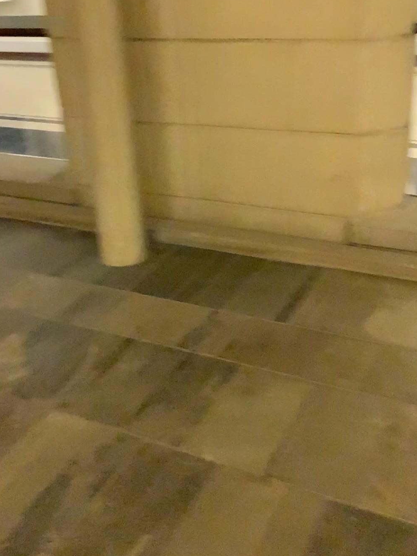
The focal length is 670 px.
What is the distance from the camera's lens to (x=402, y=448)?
1966 mm

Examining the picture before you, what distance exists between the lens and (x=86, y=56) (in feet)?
9.09

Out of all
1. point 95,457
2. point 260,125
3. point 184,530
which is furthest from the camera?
point 260,125

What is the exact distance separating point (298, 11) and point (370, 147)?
0.67 metres

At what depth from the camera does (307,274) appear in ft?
9.60

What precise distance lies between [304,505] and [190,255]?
1.57 meters

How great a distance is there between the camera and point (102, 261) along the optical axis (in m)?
3.12

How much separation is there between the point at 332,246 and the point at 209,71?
100 cm

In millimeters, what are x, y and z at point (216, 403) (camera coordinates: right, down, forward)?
(23, 401, 2196)

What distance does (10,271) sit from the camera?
3121 mm

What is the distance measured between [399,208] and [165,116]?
1.23m

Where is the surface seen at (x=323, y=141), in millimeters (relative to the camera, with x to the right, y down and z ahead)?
(522, -618, 3034)

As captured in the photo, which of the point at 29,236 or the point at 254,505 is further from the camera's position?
the point at 29,236

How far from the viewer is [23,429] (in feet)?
6.98

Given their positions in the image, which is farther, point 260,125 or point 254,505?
point 260,125

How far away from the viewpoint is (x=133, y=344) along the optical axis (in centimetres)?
253

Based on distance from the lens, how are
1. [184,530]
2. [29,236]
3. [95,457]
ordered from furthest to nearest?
[29,236] → [95,457] → [184,530]

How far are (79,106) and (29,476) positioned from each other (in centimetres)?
222

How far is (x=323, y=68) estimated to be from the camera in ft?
9.46

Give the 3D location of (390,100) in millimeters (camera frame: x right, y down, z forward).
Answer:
(776, -758, 2853)

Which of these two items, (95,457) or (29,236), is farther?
(29,236)

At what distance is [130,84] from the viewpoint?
3323 mm

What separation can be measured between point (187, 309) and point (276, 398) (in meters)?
0.66
